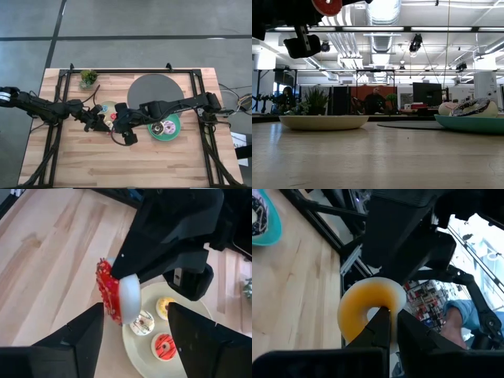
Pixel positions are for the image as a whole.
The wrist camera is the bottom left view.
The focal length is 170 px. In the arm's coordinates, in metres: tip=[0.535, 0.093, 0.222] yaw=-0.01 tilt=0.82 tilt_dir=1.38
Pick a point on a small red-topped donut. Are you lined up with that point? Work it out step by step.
Small red-topped donut: pixel (114, 296)
Where the gripper would land, going straight down: (140, 312)
Offset right in the image ≈ -0.018 m
Offset up in the image ≈ 0.008 m
Image right, in the arm's axes = (cos(yaw), sin(yaw)) = (cos(-0.01), sin(-0.01)) = (1.000, -0.010)
Image up, in the arm's axes = (-sin(yaw), cos(yaw)) = (0.010, 1.000)
Move = offset right × image right + offset up × image up = -0.018 × (1.000, -0.010) + 0.008 × (0.010, 1.000) = (-0.018, 0.008) m
Goal = tip + move = (0.535, 0.093) + (-0.018, 0.008) = (0.517, 0.101) m
Distance to move = √((-0.018)² + 0.008²) = 0.01970 m
Lined up (within 0.02 m)? 0.01970 < 0.02, so yes
